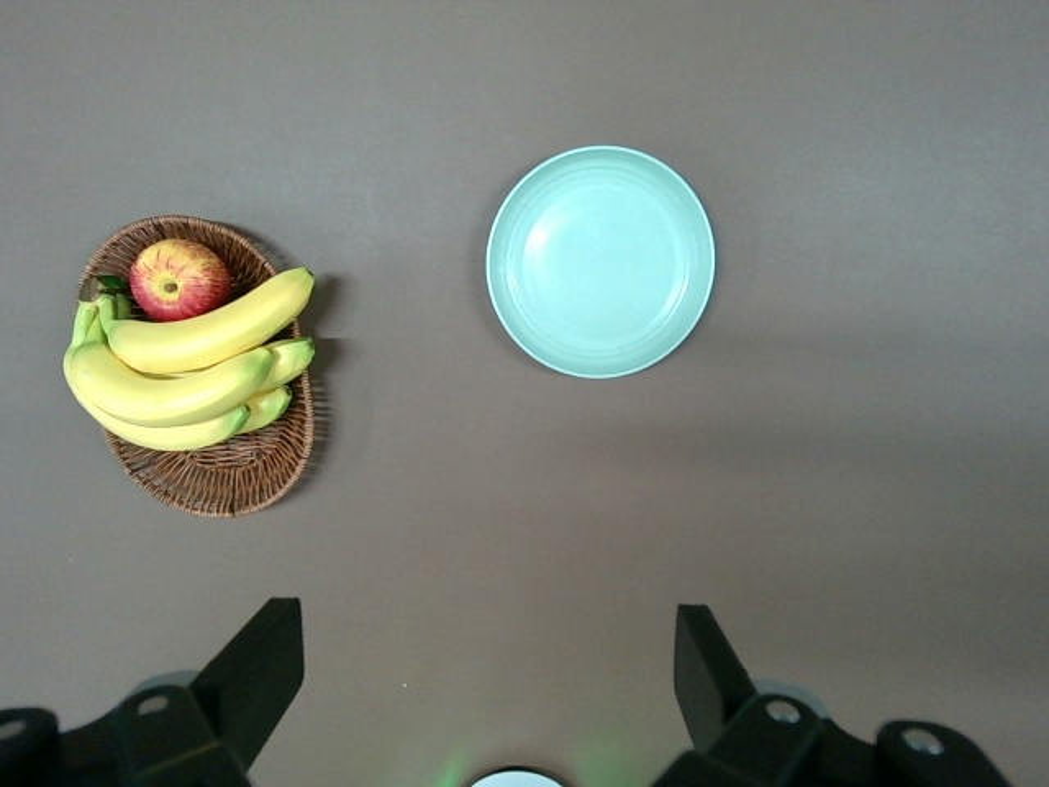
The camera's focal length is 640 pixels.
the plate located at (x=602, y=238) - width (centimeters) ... 19.8
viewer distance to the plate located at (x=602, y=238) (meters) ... 0.563
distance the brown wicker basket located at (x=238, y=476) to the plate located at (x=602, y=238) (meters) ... 0.414
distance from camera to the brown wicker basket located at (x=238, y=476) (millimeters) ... 617
